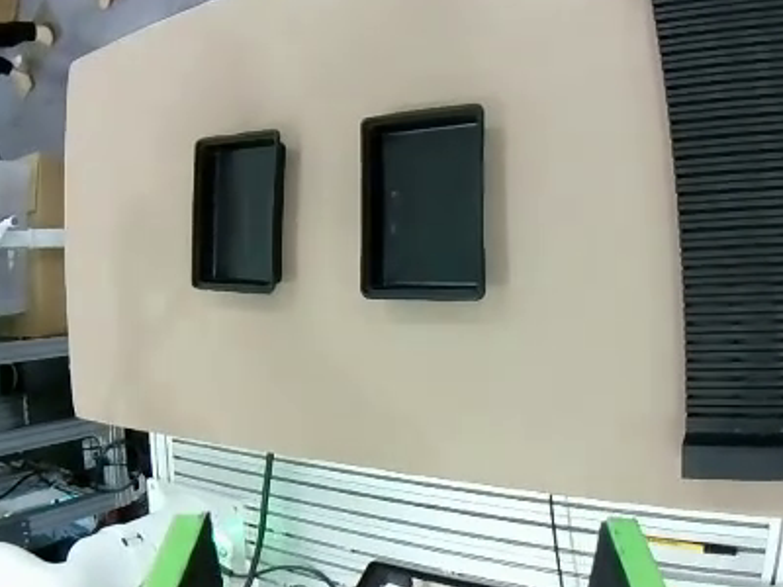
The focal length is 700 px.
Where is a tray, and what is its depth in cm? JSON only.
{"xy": [423, 251], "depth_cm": 72.1}
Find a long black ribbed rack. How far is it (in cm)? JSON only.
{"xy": [754, 26], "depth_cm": 50.7}
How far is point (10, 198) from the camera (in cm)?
193.4
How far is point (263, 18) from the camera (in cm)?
80.7
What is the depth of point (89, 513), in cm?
210.4
